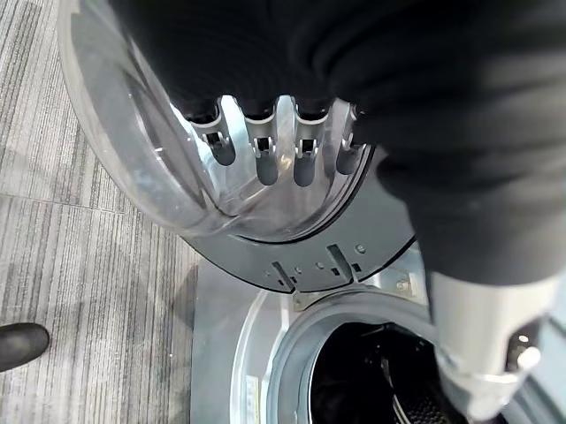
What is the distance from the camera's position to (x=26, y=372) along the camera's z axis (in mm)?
429

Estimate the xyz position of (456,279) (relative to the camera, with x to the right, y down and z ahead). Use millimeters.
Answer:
(48, 15, 79)

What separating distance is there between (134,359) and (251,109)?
1.905 ft

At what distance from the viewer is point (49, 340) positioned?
455mm

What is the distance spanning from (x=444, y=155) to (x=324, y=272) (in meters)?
0.265

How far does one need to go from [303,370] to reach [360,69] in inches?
16.85

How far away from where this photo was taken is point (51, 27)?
53.3 centimetres

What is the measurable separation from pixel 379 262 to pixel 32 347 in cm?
54.1

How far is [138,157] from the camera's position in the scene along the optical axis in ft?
0.665

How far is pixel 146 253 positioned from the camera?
0.572m

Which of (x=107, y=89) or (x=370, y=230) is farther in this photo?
(x=370, y=230)

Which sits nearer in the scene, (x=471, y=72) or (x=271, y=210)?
(x=471, y=72)

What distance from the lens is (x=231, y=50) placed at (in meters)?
0.070

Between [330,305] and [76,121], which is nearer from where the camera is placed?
[330,305]

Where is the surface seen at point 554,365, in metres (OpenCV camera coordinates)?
(0.194, 0.101, 0.199)

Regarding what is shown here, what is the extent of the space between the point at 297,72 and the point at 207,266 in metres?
0.578

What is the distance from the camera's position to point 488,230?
0.221 ft

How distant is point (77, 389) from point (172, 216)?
44.9cm

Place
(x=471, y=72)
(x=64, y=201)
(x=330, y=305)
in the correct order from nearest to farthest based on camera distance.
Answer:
(x=471, y=72) < (x=330, y=305) < (x=64, y=201)

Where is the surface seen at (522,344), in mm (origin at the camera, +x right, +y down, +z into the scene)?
(70, 35, 83)

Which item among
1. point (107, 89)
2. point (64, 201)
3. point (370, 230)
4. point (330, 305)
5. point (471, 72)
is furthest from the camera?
point (64, 201)

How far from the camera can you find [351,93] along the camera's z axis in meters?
0.070

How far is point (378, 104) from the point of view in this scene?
66 millimetres
